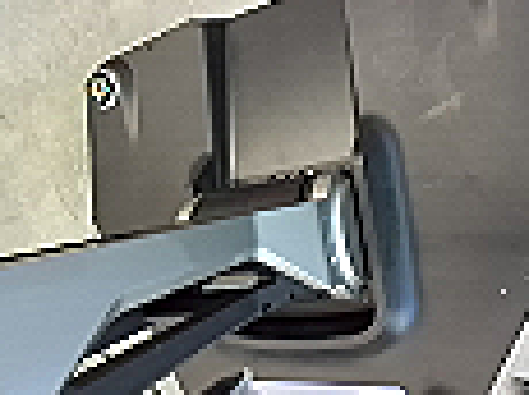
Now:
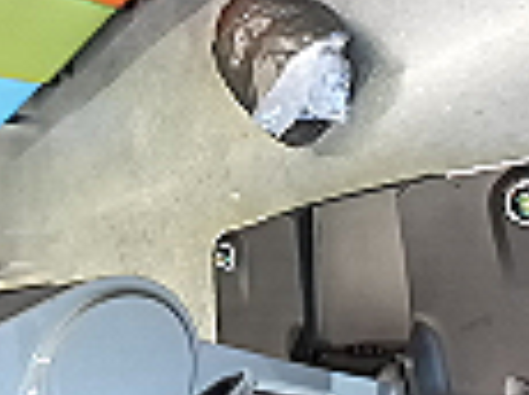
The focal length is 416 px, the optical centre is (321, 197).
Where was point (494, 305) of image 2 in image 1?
[469, 82]
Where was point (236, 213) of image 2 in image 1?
hidden
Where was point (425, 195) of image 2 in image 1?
out of view
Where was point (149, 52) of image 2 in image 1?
out of view
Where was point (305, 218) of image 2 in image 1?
[218, 26]
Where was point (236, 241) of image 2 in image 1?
[121, 62]
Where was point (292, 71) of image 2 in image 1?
out of view
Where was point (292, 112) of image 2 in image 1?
out of view
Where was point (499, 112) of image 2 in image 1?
out of view
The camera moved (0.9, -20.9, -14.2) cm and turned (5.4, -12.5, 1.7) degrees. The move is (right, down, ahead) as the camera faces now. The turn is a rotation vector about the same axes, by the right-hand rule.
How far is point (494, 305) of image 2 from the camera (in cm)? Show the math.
Match in image 1: (469, 82)
Lens distortion: small
With the camera's turn undone = (469, 82) rotated by (-5.4, 12.5, -1.7) degrees = (573, 107)
Disparity in y = 107 - 305 = -198 px
Pixels from centre = 107 - 197 = -90 px
Depth = (focal length * move down - pixels from centre * move ahead) / disparity = (416 * (-20.9) - (-90) * (-14.2)) / (-198) = (-8694.4 - 1278) / (-198) = -9972.4 / (-198) = 50.4 cm
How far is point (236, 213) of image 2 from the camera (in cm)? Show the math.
Match in image 1: hidden, so can't triangulate
Depth: about 117.2 cm
